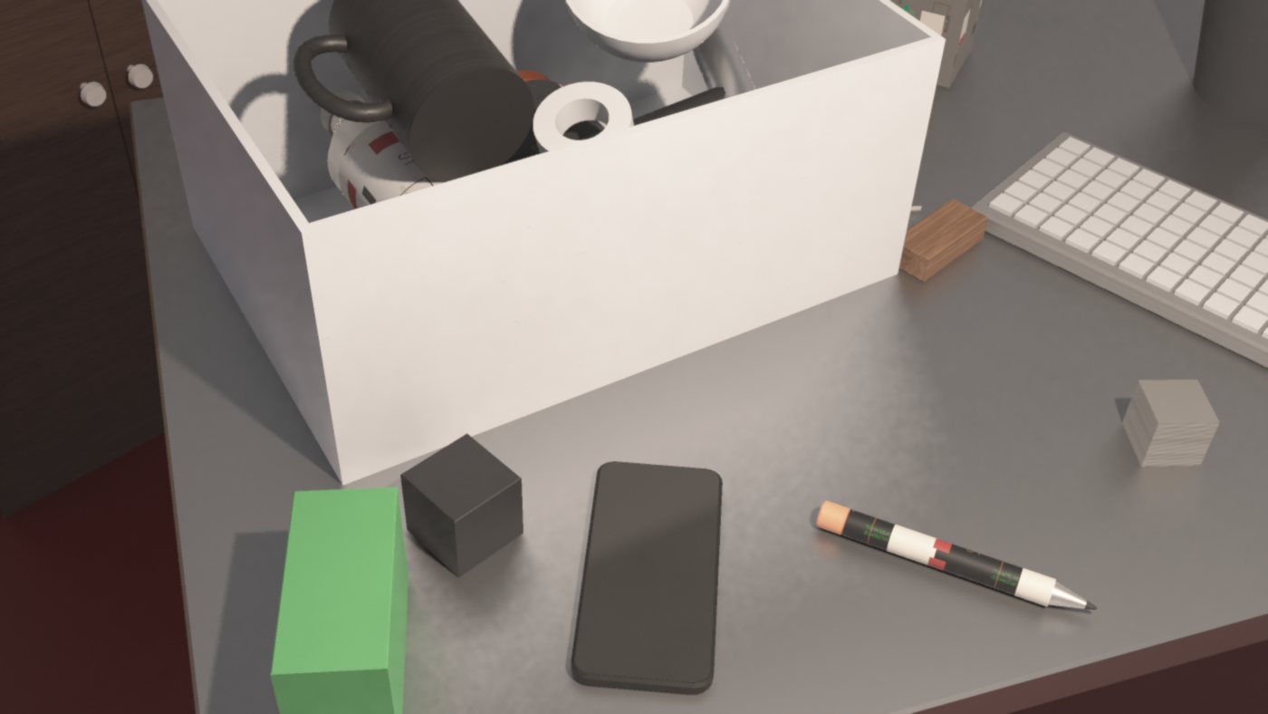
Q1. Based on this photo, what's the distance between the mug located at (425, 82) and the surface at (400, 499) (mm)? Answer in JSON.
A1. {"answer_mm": 220}

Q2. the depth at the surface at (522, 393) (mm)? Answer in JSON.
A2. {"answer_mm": 777}

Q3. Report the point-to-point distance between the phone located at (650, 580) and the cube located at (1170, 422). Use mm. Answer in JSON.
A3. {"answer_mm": 299}

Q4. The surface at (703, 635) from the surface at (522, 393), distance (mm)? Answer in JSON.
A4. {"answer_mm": 183}

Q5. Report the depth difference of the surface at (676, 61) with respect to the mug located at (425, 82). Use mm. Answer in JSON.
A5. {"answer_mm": 312}

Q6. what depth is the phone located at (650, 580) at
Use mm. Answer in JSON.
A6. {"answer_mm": 695}

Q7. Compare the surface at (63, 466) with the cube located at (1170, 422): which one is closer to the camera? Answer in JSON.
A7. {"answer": "cube located at (1170, 422)"}

